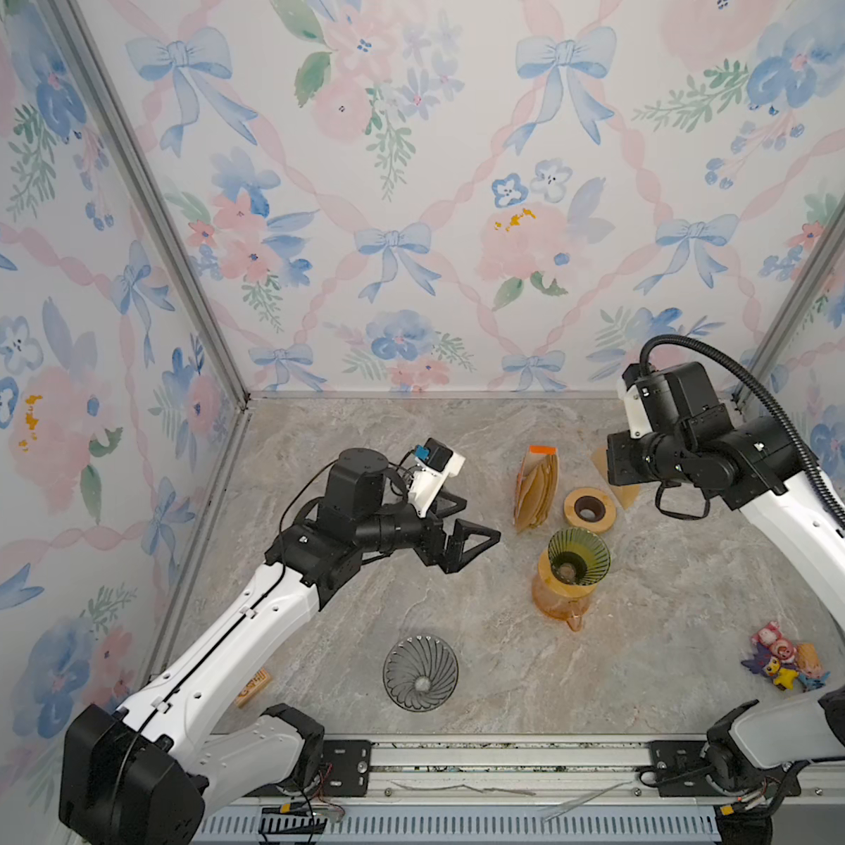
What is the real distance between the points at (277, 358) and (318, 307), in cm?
18.5
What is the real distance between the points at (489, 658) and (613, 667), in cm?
20.1
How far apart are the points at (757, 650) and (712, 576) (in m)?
0.14
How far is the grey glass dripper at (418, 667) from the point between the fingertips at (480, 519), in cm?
27.6
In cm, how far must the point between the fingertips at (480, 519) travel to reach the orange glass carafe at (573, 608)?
31.5
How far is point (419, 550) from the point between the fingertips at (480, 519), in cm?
10.4
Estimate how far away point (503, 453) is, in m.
1.14
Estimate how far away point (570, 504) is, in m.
1.03
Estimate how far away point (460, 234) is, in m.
0.99
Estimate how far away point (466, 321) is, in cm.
113.9
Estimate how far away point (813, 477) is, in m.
0.45
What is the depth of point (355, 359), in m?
1.21
